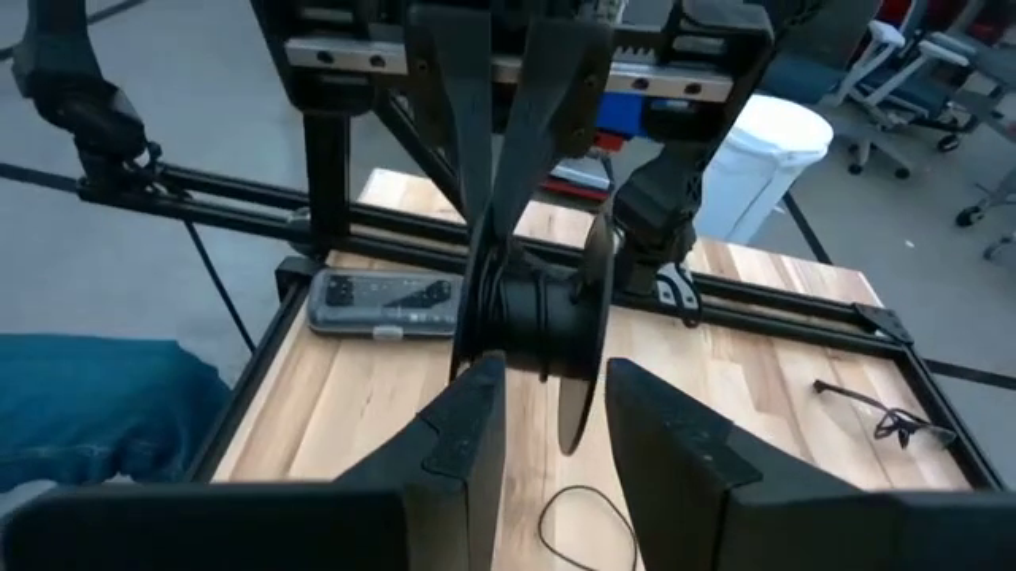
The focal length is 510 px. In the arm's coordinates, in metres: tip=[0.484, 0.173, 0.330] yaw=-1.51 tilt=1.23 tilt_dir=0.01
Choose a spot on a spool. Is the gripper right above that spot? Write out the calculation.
Spool: pixel (538, 318)
Where the gripper would land: below the picture
Gap right in the picture ≈ 0.000 m
Gap up in the picture ≈ 0.031 m
Picture right, in the arm's axes = (cos(yaw), sin(yaw)) = (cos(-1.51), sin(-1.51)) = (0.061, -0.998)
Picture up, in the arm's axes = (-sin(yaw), cos(yaw)) = (0.998, 0.061)
Move = gap right × picture right + gap up × picture up = 0.000 × (0.061, -0.998) + 0.031 × (0.998, 0.061) = (0.031, 0.002) m
Target = tip + move = (0.484, 0.173) + (0.031, 0.002) = (0.515, 0.175) m
Length of the move = √(0.031² + 0.002²) = 0.031 m
Lined up (within 0.02 m)? 0.031 ≥ 0.02, so no
